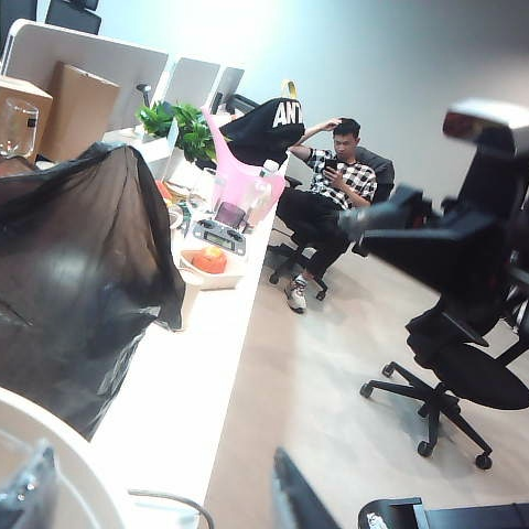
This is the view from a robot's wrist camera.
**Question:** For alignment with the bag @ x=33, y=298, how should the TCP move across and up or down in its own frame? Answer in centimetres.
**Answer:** You'd move 13 centimetres left and 13 centimetres down.

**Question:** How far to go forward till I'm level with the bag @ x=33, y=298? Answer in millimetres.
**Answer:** 261 millimetres or so.

